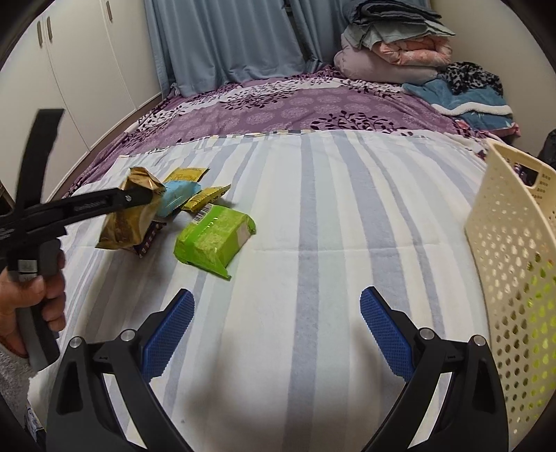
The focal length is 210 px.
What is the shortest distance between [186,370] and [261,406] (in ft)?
0.218

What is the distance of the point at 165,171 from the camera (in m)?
0.398

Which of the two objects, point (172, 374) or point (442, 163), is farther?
point (442, 163)

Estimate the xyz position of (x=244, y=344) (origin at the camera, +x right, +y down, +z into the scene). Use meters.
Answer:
(-0.025, 0.088, 0.145)

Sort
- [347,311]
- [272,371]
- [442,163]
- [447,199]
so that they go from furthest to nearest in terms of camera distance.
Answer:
1. [442,163]
2. [447,199]
3. [347,311]
4. [272,371]

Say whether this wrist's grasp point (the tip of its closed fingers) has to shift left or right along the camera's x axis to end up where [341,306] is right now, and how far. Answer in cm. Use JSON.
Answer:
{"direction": "right", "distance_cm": 4.9}

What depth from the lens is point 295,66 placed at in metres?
1.012

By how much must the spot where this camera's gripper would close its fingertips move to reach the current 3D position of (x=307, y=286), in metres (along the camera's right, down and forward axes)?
(0.024, 0.011, 0.043)

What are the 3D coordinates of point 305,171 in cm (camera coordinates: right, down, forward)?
(4.0, -8.1, 29.2)

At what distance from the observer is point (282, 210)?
24.0 cm

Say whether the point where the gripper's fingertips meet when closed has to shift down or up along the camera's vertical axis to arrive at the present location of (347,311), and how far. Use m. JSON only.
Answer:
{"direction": "down", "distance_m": 0.027}

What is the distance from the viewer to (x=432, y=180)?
9.46 inches

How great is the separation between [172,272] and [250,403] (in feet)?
0.492

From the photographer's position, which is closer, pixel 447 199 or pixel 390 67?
pixel 447 199

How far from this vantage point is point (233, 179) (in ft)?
0.987

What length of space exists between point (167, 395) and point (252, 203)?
0.225 metres

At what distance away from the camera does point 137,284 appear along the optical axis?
197mm

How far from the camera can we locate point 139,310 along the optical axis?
0.573ft

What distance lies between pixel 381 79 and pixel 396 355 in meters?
1.229

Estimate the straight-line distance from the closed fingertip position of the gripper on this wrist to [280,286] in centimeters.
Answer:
4.8

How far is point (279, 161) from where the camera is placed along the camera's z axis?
0.326 meters

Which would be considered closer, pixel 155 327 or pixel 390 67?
pixel 155 327

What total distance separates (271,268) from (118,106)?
1.259 m

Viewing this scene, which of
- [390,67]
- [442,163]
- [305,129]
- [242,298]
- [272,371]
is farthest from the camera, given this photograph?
[390,67]

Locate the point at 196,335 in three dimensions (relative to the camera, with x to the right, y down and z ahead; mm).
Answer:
(-67, 88, 154)

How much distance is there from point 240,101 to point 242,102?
20mm

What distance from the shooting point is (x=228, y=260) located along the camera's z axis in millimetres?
197
